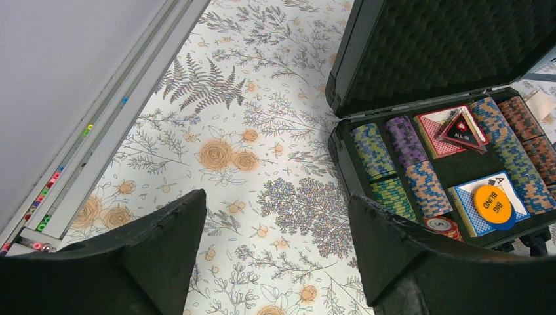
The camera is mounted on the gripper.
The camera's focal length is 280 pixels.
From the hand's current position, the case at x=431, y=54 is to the right.
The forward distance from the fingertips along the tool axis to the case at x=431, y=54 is 24.8 centimetres.
